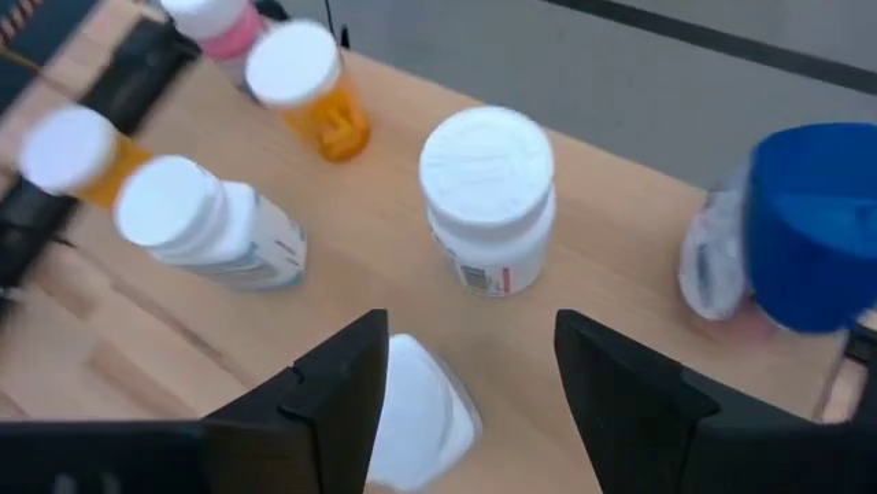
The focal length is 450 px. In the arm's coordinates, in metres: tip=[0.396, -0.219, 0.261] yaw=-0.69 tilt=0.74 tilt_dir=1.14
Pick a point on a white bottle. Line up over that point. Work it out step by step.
White bottle: pixel (208, 227)
Where the gripper would land: (510, 367)
Error right in the image ≈ -0.112 m
Error up in the image ≈ 0.049 m
Image right, in the arm's axes = (cos(yaw), sin(yaw)) = (cos(-0.69), sin(-0.69)) = (0.771, -0.637)
Image up, in the arm's axes = (-sin(yaw), cos(yaw)) = (0.637, 0.771)
Move = error right × image right + error up × image up = -0.112 × (0.771, -0.637) + 0.049 × (0.637, 0.771) = (-0.055, 0.109) m
Goal = tip + move = (0.396, -0.219) + (-0.055, 0.109) = (0.341, -0.110) m
Distance to move = √((-0.055)² + 0.109²) = 0.122 m
Lined up before the move (within 0.02 m)? 0.122 ≥ 0.02, so no
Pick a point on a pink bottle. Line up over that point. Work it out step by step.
Pink bottle: pixel (224, 22)
Where the gripper would land: (510, 367)
Error right in the image ≈ -0.134 m
Error up in the image ≈ 0.171 m
Image right, in the arm's axes = (cos(yaw), sin(yaw)) = (cos(-0.69), sin(-0.69)) = (0.771, -0.637)
Image up, in the arm's axes = (-sin(yaw), cos(yaw)) = (0.637, 0.771)
Move = error right × image right + error up × image up = -0.134 × (0.771, -0.637) + 0.171 × (0.637, 0.771) = (0.006, 0.217) m
Goal = tip + move = (0.396, -0.219) + (0.006, 0.217) = (0.402, -0.002) m
Distance to move = √(0.006² + 0.217²) = 0.217 m
Lined up before the move (within 0.02 m)? 0.217 ≥ 0.02, so no
